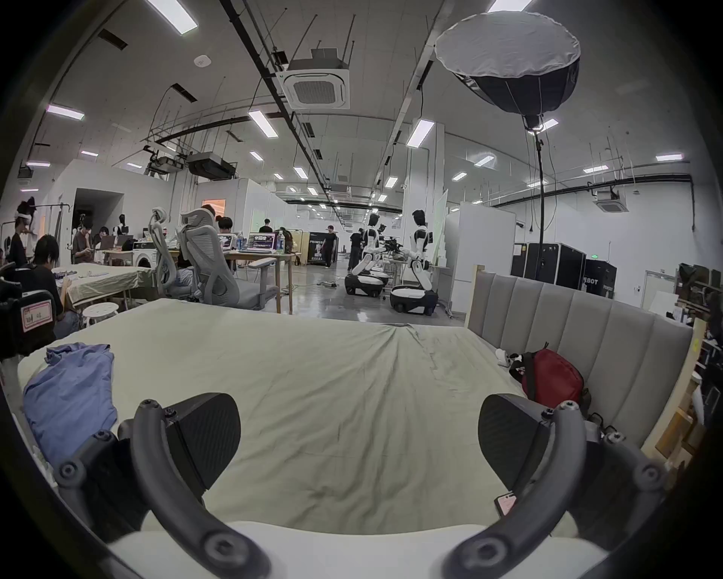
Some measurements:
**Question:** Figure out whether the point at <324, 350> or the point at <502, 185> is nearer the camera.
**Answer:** It's the point at <324, 350>.

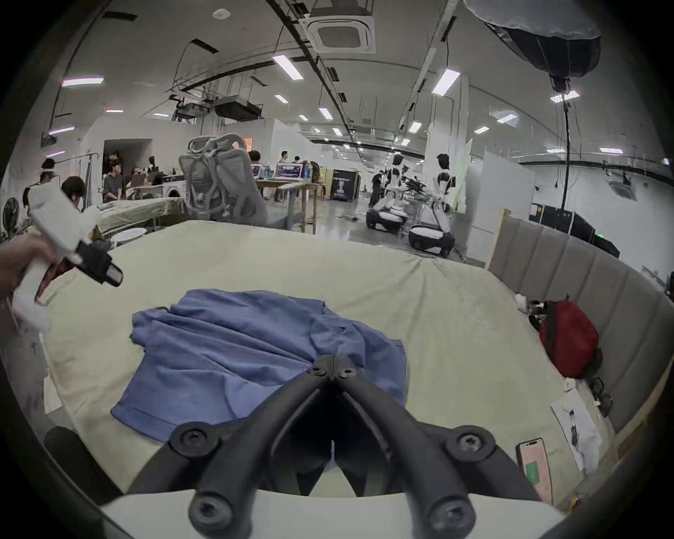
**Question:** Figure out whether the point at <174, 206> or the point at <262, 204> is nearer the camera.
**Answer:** It's the point at <262, 204>.

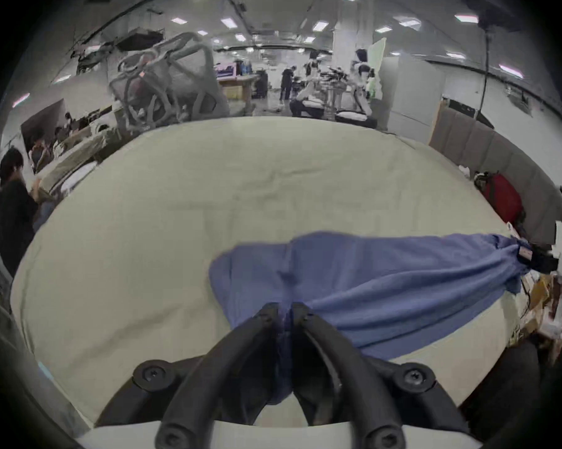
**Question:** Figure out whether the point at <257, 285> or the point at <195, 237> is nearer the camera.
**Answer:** It's the point at <257, 285>.

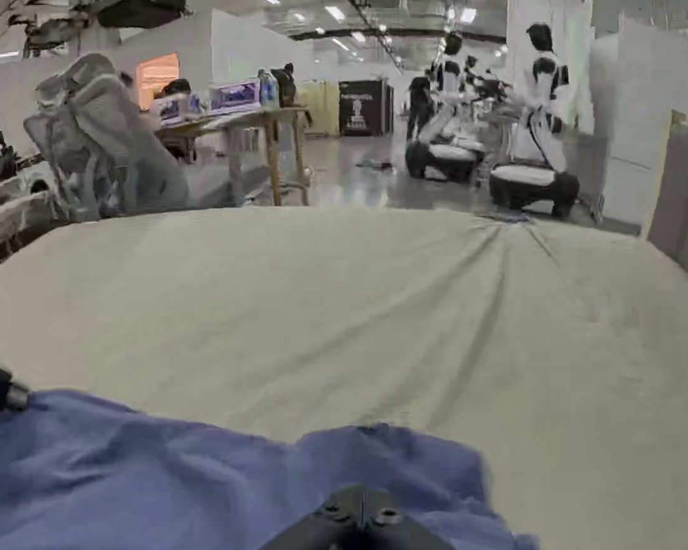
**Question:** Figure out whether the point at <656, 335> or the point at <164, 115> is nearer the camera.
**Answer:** It's the point at <656, 335>.

